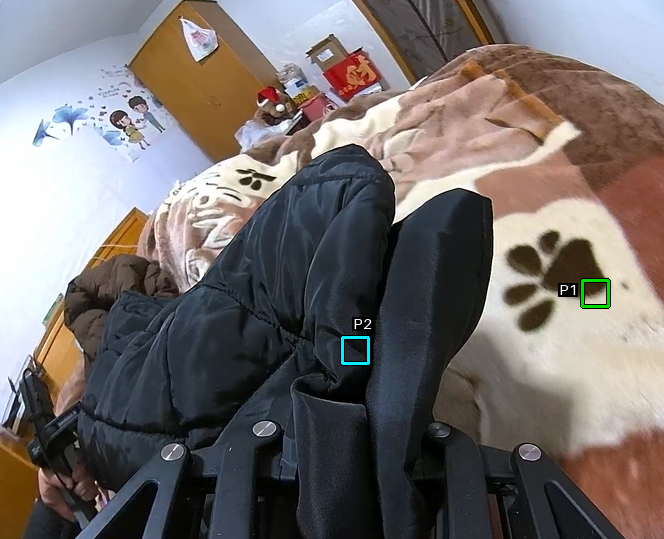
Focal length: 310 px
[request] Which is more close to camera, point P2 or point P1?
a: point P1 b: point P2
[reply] b
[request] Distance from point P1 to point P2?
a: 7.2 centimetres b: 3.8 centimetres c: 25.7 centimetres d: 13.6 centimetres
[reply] c
